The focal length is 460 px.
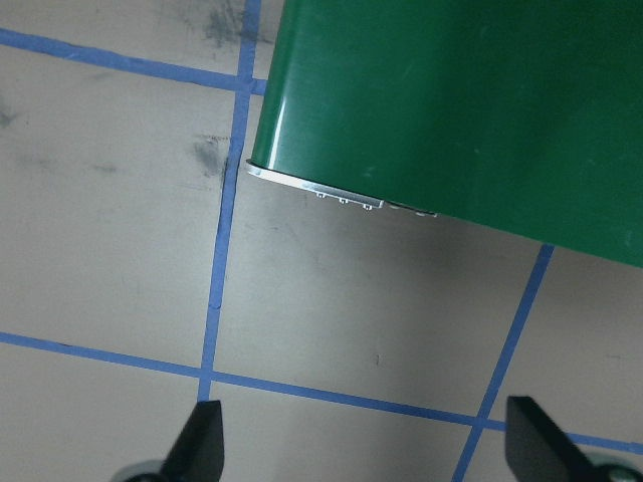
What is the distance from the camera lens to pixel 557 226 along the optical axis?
268 millimetres

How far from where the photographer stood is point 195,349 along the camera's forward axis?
1.259ft

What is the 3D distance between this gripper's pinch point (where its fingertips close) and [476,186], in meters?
0.153

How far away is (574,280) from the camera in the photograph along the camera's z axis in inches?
14.07

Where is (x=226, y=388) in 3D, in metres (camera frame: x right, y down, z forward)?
(-0.085, 0.126, 0.395)

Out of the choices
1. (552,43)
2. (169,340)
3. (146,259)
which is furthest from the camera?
(169,340)

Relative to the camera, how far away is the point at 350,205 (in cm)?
34.1

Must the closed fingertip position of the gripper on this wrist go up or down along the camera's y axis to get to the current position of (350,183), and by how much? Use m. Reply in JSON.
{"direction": "up", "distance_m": 0.091}

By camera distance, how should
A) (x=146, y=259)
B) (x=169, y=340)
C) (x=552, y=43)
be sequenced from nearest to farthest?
(x=552, y=43)
(x=146, y=259)
(x=169, y=340)

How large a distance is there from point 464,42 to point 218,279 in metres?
0.238

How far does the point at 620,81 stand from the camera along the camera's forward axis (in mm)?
245

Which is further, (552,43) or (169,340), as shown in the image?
(169,340)

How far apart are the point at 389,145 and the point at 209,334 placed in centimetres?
22.1

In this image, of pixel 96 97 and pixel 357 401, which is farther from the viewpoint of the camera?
pixel 357 401

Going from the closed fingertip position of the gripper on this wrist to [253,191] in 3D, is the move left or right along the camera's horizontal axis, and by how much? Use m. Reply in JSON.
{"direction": "left", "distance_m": 0.064}

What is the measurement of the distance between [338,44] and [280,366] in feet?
0.842

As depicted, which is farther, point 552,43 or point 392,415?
point 392,415

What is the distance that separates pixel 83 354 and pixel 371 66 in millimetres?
326

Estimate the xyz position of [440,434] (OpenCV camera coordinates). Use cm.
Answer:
(10.1, 17.0, 40.7)

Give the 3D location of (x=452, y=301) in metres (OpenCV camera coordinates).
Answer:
(0.099, 0.048, 0.365)

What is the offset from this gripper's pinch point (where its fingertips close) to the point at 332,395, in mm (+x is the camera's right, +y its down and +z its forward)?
(-7, 74, 235)

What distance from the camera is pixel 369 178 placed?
0.855 feet

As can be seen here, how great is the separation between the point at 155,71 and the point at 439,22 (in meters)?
0.188

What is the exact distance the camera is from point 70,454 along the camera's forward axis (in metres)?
0.422

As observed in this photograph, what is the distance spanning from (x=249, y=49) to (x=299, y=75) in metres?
0.081

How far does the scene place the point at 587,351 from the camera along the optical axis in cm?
37.8

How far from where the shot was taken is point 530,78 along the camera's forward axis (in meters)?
0.245
